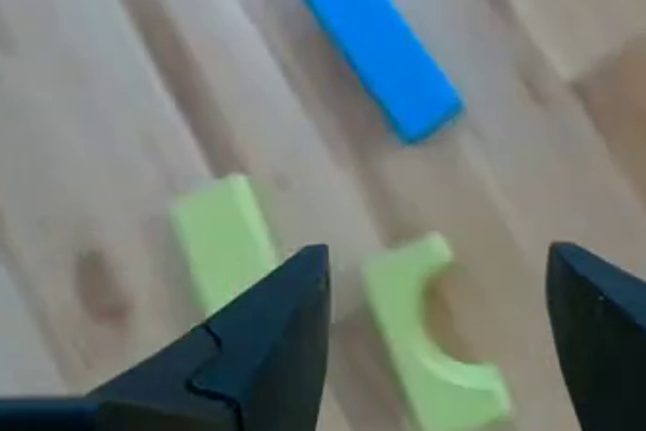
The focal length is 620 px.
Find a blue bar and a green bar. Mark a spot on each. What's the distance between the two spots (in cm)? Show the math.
Blue bar: pixel (375, 43), depth ≈ 22.0 cm
Green bar: pixel (218, 243), depth ≈ 22.7 cm
Gap in the image plane ≈ 9.2 cm
Depth gap = 22.7 - 22.0 = 0.7 cm
Straight-line distance = √(gap in the image plane² + depth gap²) = √(9.2² + 0.7²) = 9.2 cm
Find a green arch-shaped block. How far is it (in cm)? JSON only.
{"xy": [408, 343], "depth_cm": 20.1}
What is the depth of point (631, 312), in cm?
7.7
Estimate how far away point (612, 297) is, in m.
0.08
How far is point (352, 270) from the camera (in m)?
0.23
